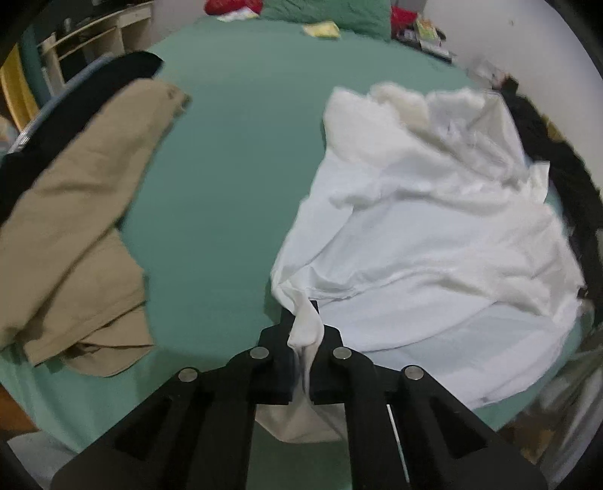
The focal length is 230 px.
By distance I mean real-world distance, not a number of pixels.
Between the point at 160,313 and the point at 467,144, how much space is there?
1.104 ft

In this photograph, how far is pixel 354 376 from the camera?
66 millimetres

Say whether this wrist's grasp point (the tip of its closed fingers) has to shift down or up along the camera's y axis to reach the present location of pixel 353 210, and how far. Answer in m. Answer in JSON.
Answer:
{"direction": "up", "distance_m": 0.061}

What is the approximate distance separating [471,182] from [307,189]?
17.9 centimetres

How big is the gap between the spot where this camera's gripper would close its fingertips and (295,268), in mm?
23

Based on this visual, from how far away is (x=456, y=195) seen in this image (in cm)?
18.3

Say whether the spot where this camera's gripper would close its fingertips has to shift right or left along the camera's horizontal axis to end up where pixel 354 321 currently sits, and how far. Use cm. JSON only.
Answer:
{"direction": "right", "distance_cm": 3.4}

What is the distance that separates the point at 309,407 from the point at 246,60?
1.614 ft

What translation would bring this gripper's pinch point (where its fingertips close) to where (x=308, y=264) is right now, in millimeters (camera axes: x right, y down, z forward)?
(6, -24, 9)

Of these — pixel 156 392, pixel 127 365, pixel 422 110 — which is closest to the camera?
pixel 156 392

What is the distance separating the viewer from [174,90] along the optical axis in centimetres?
20.0

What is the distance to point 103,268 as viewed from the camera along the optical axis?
0.350ft

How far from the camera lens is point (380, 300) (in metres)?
0.140

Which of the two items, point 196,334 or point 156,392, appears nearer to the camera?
point 156,392

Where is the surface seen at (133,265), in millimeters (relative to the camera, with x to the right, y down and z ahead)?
(-108, 12, 124)

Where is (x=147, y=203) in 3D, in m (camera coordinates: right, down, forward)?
(-0.124, -0.035, 0.160)

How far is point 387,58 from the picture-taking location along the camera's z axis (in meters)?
0.479

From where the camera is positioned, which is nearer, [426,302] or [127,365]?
[127,365]

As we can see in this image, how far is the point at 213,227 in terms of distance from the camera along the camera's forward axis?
15.8 centimetres

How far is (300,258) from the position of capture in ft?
0.455

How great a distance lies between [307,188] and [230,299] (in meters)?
0.103

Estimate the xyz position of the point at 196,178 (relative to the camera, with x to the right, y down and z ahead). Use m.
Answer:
(-0.086, -0.058, 0.177)

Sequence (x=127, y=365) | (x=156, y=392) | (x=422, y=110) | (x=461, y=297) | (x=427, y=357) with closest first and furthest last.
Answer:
(x=156, y=392), (x=127, y=365), (x=427, y=357), (x=461, y=297), (x=422, y=110)

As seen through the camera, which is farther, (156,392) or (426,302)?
(426,302)

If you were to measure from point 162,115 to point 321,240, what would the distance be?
0.681 ft

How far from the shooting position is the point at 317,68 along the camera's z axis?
32.7 centimetres

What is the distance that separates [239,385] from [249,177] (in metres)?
0.158
